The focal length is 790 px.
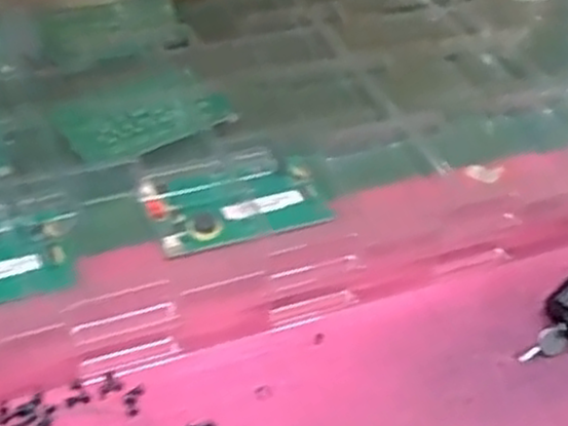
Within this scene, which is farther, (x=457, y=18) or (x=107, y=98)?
(x=457, y=18)

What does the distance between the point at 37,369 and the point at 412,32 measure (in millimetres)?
412

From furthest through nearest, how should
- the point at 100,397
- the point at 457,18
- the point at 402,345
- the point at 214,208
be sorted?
1. the point at 457,18
2. the point at 214,208
3. the point at 402,345
4. the point at 100,397

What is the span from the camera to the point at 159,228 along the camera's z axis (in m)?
0.445

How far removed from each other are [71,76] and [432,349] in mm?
301

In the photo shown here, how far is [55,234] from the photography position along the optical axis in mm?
435

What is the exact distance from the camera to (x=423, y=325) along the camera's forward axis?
428 millimetres

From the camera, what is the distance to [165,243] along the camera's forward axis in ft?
1.434

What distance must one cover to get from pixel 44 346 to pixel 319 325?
14.0 centimetres

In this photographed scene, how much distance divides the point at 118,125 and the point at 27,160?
70 mm

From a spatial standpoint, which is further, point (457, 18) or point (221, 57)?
point (457, 18)

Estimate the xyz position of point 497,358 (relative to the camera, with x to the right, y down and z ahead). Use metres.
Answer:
(0.112, 0.077, 0.420)

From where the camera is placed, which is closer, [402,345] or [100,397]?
[100,397]

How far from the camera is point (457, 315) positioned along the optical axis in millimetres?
437

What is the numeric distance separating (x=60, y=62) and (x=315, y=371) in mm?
288

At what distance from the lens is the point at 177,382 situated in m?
0.383

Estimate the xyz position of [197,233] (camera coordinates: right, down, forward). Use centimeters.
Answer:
(-4.9, 1.2, 45.0)

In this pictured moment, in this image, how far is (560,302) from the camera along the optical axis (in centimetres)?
42.0

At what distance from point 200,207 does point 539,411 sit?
0.214m

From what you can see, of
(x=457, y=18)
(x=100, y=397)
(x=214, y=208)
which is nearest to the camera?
(x=100, y=397)

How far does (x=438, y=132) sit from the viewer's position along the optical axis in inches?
19.83

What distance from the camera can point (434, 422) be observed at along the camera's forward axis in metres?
0.388

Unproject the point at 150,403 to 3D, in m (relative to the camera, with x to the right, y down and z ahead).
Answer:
(-0.064, 0.091, 0.374)
